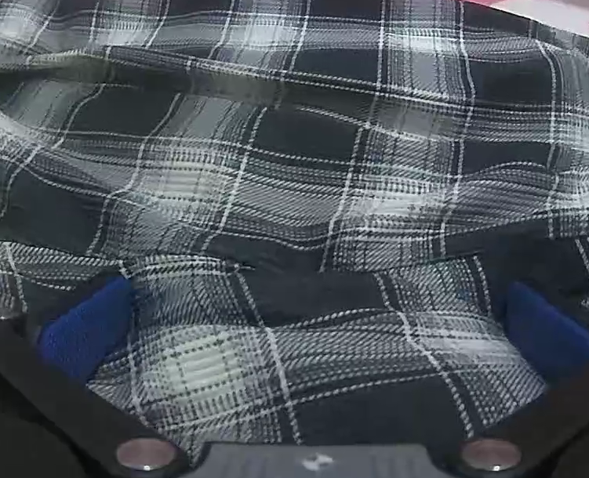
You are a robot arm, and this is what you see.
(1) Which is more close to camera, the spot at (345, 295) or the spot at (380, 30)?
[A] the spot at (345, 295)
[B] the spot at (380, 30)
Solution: [A]
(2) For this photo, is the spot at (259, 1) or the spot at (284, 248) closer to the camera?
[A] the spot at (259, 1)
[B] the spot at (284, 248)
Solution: [B]
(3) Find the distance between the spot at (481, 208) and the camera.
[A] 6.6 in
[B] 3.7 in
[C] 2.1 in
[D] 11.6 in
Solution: [A]
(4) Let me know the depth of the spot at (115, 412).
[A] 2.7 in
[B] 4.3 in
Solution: [A]
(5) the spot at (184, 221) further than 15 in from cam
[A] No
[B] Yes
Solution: [A]
